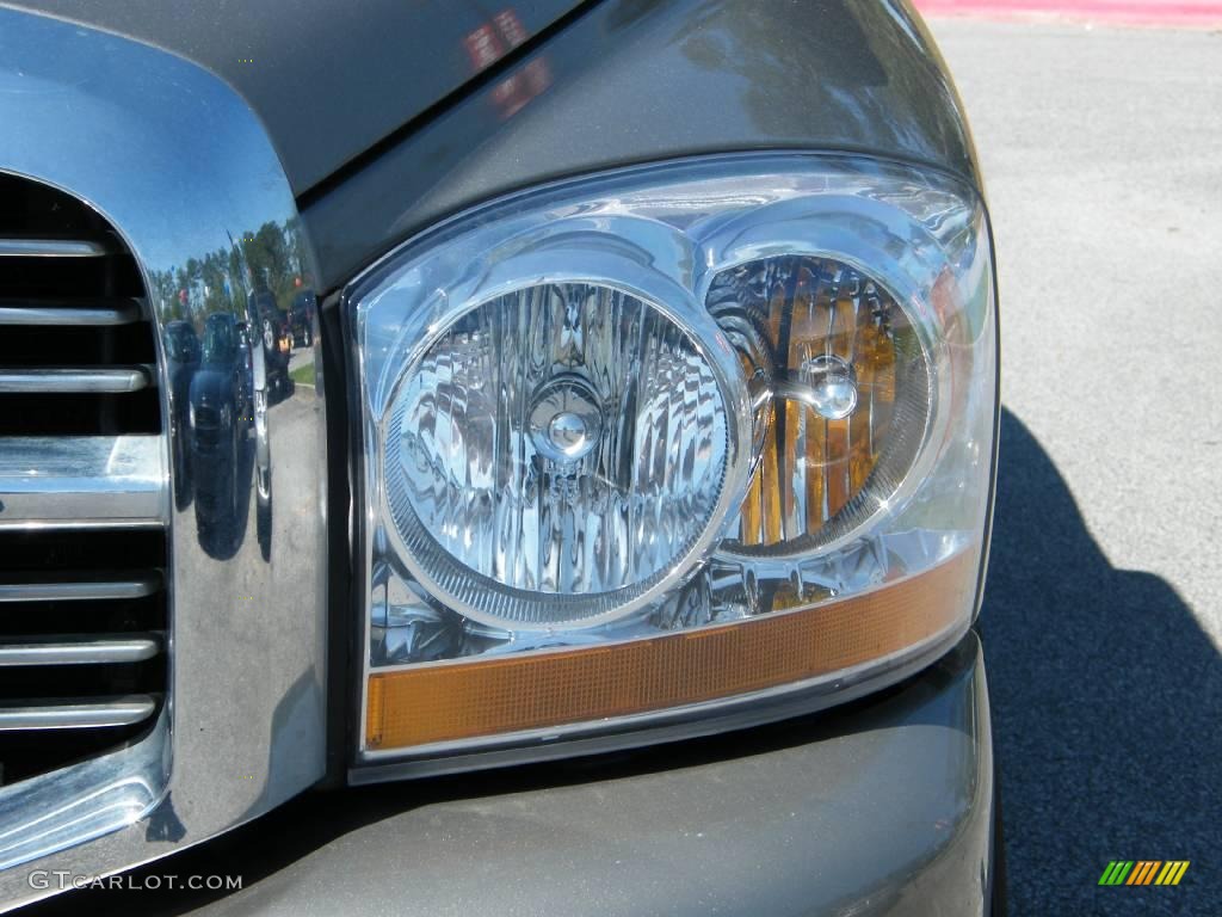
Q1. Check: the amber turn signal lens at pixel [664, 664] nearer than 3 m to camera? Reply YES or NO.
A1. YES.

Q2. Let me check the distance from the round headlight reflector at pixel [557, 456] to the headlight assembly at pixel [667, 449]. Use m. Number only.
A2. 0.07

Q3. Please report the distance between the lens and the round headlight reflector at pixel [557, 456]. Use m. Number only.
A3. 1.38

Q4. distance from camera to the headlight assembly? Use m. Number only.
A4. 1.38

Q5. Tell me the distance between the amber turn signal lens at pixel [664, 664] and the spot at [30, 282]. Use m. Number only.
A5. 0.48

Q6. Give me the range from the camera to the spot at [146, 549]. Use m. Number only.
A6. 1.37

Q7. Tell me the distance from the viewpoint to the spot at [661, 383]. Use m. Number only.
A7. 1.38

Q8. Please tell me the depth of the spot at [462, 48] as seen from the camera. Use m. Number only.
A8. 1.38

